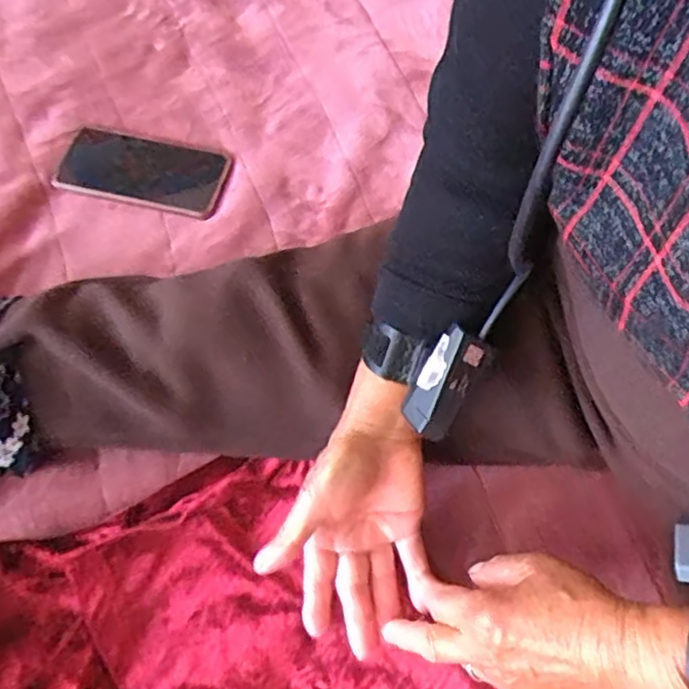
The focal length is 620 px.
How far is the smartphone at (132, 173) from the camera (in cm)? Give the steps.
Edges: (64, 154), (224, 188)
Real span across the line of sight: about 16.9 cm
Span in pixels = sqrt((224 - 64)^2 + (188 - 154)^2) = 164 px
Depth = focal length * real span / span in pixels = 620 * 16.9 / 164 = 63.9 cm
